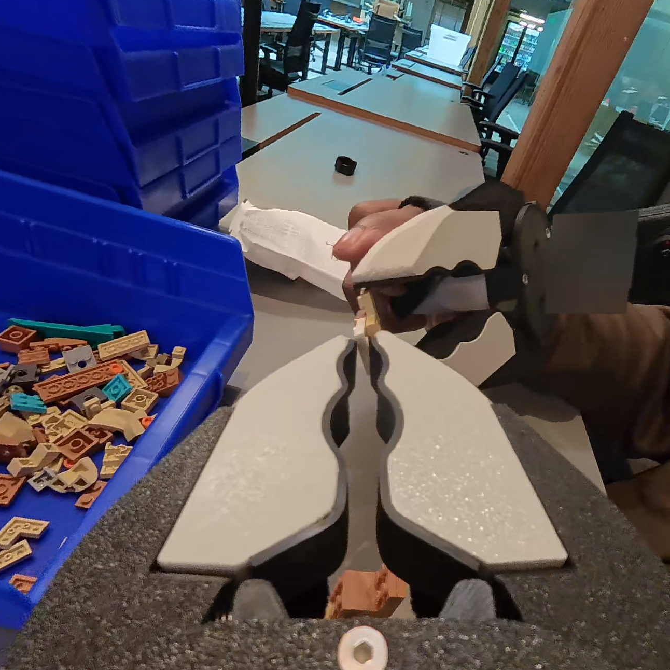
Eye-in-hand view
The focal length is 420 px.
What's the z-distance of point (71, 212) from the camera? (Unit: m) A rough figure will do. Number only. 0.29
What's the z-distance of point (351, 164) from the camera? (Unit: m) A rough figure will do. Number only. 1.03
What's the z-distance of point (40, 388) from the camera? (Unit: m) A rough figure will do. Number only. 0.27
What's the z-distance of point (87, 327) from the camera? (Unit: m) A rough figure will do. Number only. 0.31
